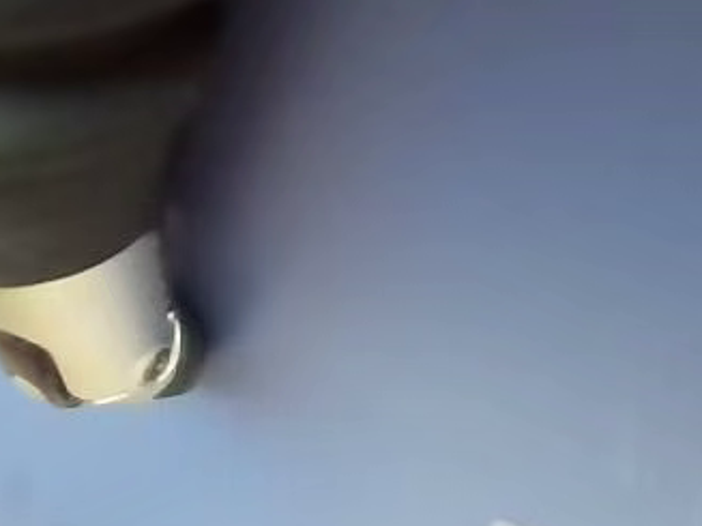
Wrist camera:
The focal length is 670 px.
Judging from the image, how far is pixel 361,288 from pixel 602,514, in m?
0.043 m or so.
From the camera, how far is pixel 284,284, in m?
I'd estimate 0.092 m.
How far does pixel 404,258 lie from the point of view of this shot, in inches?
That's 3.2 in.
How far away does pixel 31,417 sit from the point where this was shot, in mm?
Approximately 126 mm.
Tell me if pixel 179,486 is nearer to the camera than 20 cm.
yes
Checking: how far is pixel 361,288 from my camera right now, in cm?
Pixel 361,288 sits about 8.7 cm away.
